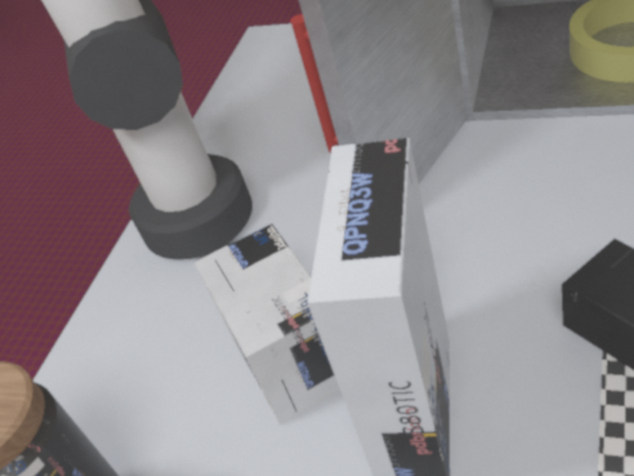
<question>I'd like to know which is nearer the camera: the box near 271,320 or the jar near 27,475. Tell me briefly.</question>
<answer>Going with the jar.</answer>
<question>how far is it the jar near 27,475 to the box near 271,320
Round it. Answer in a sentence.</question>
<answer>It comes to 0.14 m.</answer>
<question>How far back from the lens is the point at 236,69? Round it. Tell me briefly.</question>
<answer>Roughly 0.77 m.</answer>
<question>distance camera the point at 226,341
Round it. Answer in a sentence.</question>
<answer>The point at 226,341 sits about 0.51 m away.</answer>
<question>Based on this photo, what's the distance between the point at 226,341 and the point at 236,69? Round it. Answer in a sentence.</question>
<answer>That's roughly 0.34 m.</answer>
